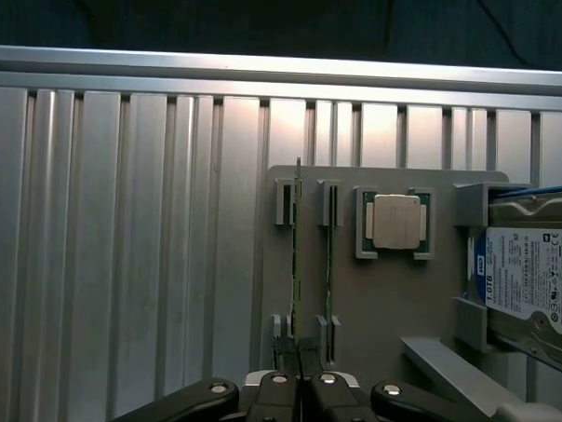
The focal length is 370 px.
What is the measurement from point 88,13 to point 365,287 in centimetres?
125.2

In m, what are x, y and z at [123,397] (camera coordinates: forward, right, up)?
(0.301, -0.132, -0.155)

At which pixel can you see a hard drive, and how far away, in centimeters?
[530,283], 22.9 centimeters

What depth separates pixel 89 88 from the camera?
1.015 ft

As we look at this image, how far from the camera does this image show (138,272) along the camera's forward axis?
30.5 centimetres

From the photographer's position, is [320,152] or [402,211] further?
[320,152]

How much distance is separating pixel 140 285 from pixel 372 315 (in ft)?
0.64

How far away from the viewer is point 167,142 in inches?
12.34

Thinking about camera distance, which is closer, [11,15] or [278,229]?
[278,229]

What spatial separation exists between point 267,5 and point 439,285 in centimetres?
116.0

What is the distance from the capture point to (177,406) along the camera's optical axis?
0.09m

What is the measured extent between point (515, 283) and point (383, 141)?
0.485ft

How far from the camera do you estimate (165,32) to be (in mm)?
1165

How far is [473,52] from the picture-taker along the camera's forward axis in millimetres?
1218

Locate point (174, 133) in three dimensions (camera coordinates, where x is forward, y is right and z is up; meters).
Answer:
(0.313, -0.091, 0.066)

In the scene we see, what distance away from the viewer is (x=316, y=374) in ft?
0.38

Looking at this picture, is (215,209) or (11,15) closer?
(215,209)

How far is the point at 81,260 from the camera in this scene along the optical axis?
0.30m
